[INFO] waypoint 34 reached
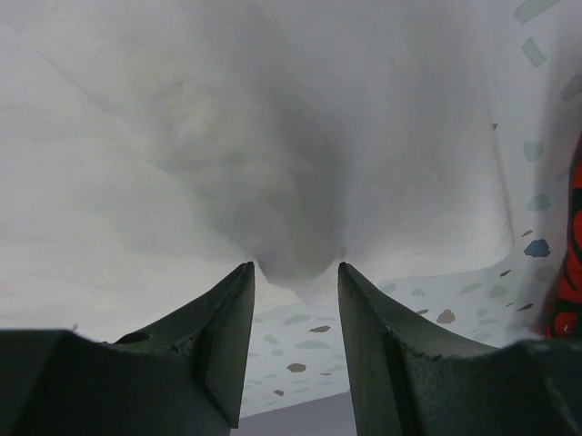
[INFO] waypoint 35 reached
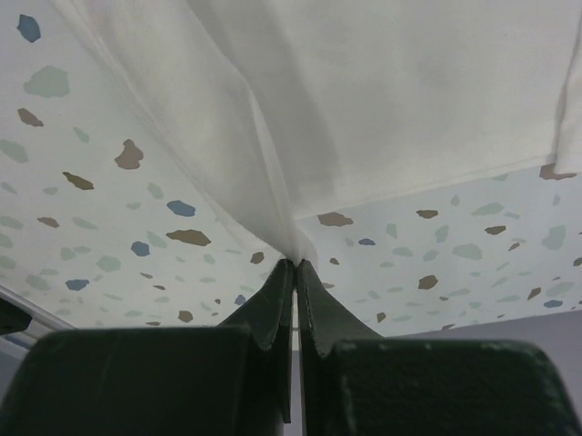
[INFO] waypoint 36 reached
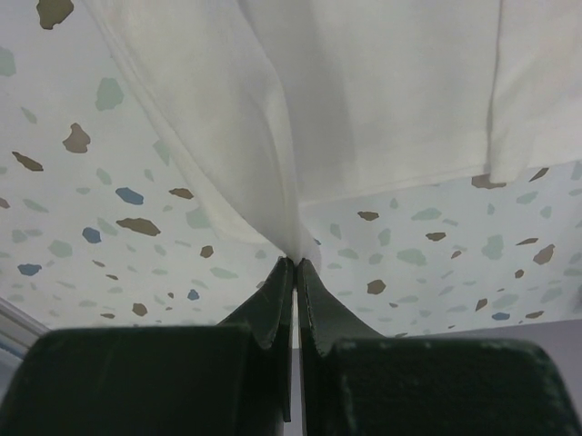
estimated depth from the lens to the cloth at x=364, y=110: 16.7 cm
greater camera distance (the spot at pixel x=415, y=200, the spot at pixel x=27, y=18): The spot at pixel x=415, y=200
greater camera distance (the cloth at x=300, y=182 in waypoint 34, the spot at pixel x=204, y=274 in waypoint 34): The spot at pixel x=204, y=274 in waypoint 34
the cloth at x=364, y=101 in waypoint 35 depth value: 15.5 cm
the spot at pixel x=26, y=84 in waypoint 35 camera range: 14.7 cm
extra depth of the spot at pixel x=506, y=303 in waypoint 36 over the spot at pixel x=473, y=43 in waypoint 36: 13.8 cm
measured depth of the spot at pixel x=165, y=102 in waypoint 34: 10.0 cm
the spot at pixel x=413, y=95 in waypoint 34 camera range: 10.6 cm
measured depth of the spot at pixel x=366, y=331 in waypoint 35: 7.7 cm
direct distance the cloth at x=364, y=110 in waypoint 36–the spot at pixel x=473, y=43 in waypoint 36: 5.1 cm
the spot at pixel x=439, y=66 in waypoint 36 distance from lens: 15.2 cm
